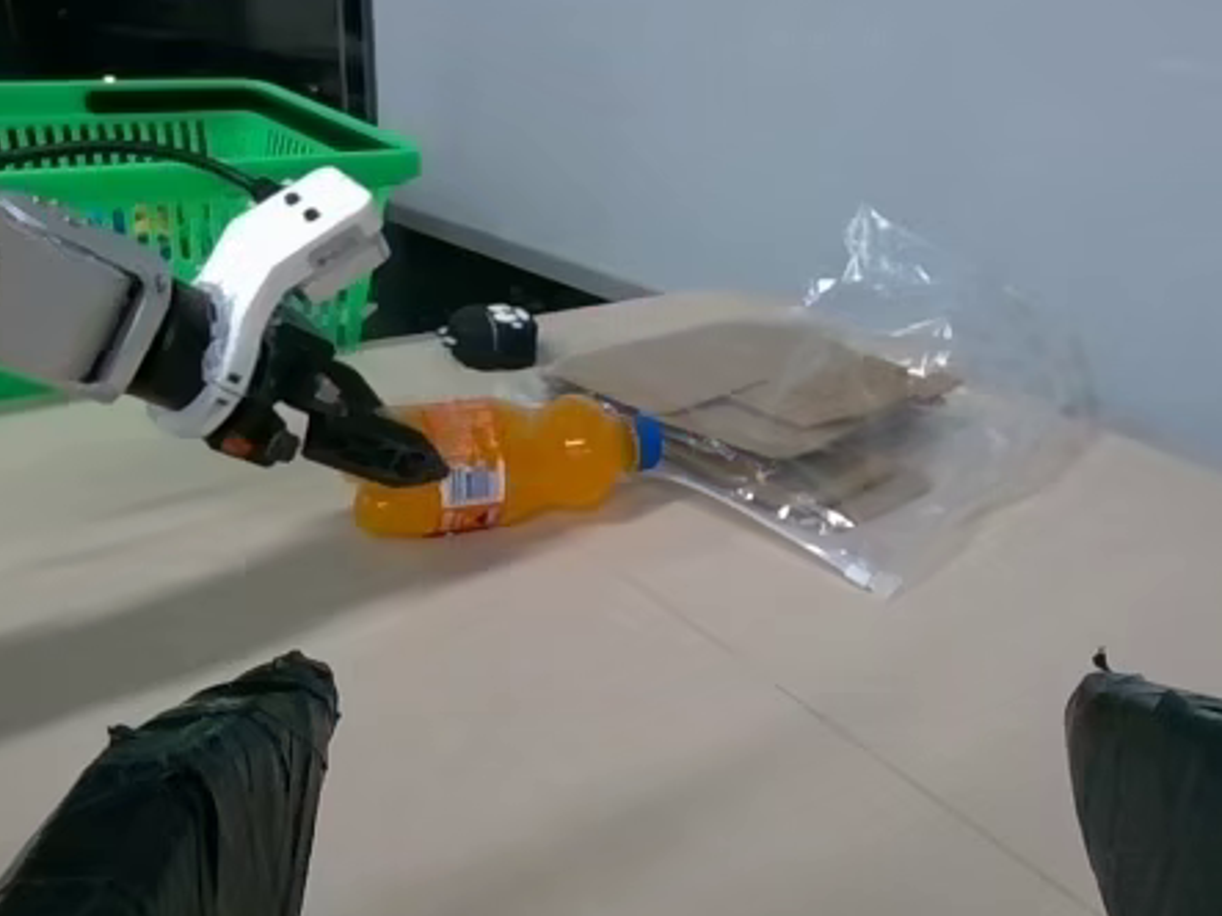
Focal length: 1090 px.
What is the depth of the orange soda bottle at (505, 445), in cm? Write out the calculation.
Physical size ≈ 5.6 cm
Opposite edges: (501, 400), (512, 521)
Size in the image = √((512 − 501)² + (521 − 400)²) = 121 px
Distance from the camera = focal length × physical size ÷ size in the image = 1090 × 5.6 ÷ 121 = 50.4 cm
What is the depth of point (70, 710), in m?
0.383
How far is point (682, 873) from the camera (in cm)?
33.0
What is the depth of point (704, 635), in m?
0.443
